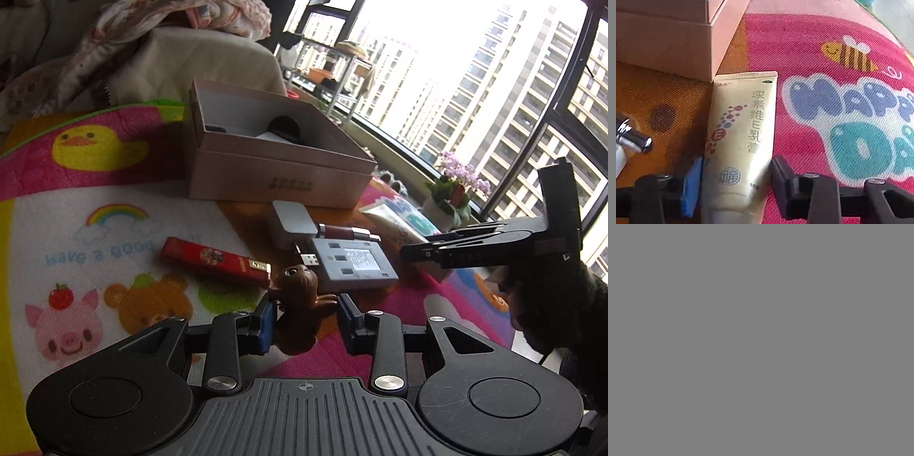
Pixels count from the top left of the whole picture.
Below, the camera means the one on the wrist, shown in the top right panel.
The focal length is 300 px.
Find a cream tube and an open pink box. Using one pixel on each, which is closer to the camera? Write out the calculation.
Cream tube: pixel (741, 137), depth: about 13.9 cm
Open pink box: pixel (635, 21), depth: about 19.1 cm
Compare the depths: 13.9 < 19.1
Closer to the camera: cream tube
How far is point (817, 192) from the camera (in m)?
0.085
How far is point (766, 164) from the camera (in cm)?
13.4
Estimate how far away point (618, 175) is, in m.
0.166
